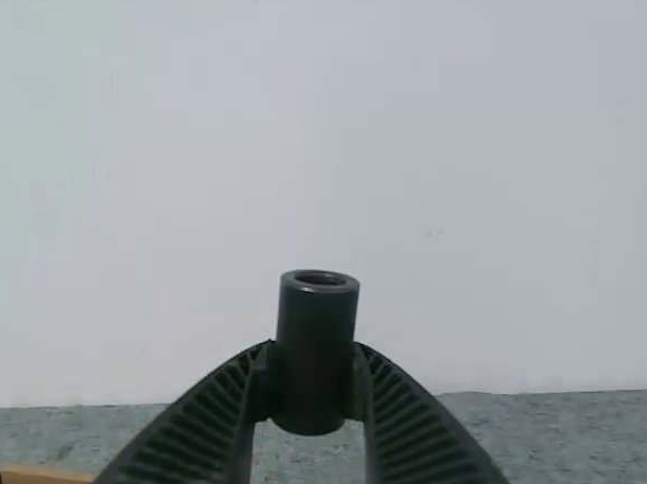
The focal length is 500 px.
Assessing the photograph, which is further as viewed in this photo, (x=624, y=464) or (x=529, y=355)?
(x=529, y=355)

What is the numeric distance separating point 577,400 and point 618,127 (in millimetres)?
240

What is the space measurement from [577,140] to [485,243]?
10.6cm

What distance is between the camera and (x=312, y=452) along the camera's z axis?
1.253ft

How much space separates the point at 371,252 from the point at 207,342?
0.538 ft

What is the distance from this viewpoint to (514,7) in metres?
0.365

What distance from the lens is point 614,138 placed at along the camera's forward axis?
0.387m

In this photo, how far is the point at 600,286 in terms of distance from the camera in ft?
1.376

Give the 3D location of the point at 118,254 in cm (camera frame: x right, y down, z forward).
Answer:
(-16.9, 1.1, 42.1)

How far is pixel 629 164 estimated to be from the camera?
391mm

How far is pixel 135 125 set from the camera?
0.393m

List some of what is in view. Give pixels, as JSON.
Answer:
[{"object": "sleeve", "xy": [318, 320]}]

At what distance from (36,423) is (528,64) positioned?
49.2cm

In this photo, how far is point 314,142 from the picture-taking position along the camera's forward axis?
0.393 m

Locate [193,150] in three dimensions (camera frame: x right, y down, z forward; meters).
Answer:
(-0.101, -0.071, 0.397)

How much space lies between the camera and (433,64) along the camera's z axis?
0.376 meters
